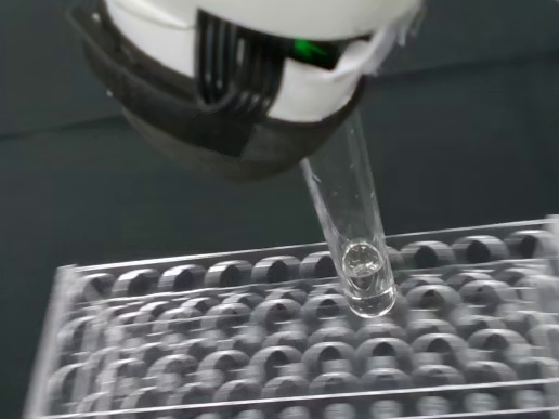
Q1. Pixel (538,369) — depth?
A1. Approximately 34.5 cm

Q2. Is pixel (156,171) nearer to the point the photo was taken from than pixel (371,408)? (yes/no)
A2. No

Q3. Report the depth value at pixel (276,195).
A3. Approximately 44.5 cm

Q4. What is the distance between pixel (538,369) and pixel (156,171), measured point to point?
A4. Approximately 28.0 cm

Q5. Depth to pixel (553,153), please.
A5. Approximately 43.2 cm

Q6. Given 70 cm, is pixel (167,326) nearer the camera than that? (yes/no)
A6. Yes

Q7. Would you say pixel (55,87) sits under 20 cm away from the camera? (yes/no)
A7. No

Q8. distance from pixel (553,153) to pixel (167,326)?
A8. Approximately 26.6 cm

